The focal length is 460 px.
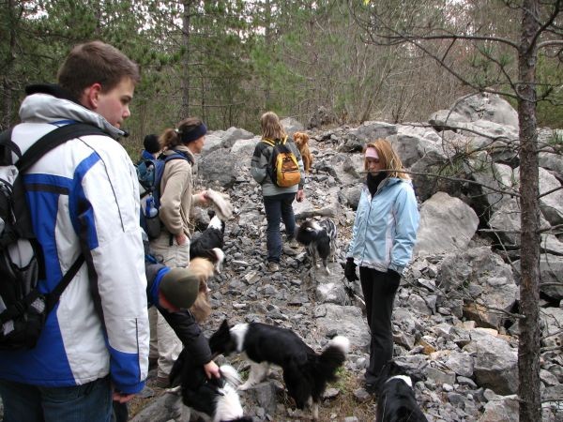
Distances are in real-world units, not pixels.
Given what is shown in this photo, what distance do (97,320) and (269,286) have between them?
482 centimetres

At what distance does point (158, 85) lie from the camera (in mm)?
11266

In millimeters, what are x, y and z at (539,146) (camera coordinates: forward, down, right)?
(3021, -423, 1693)

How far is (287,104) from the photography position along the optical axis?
54.3 feet

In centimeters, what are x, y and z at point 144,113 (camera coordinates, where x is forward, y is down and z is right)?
(1730, -365, -517)

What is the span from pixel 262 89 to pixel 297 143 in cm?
942

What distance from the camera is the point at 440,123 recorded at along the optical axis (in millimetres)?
3061

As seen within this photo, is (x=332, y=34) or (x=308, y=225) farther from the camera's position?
(x=332, y=34)

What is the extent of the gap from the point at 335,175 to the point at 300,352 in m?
7.19

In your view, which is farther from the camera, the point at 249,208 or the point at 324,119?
the point at 324,119

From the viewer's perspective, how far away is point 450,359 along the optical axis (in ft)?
16.6

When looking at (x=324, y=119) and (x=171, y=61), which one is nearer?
(x=171, y=61)

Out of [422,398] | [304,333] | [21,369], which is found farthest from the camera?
[304,333]

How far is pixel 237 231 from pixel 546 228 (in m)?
5.91

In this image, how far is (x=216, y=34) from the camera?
1350cm

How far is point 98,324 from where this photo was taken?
1729 mm

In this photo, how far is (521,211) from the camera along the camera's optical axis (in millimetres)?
3016

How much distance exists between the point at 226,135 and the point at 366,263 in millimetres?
10334

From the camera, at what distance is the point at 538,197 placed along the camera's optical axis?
9.66 ft

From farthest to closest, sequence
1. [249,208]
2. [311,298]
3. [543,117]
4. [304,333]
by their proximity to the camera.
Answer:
[543,117] > [249,208] > [311,298] > [304,333]

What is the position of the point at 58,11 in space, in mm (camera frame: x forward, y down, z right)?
(8484, -3681, -4114)

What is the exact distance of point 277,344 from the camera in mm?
3934

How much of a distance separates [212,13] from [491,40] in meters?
11.3
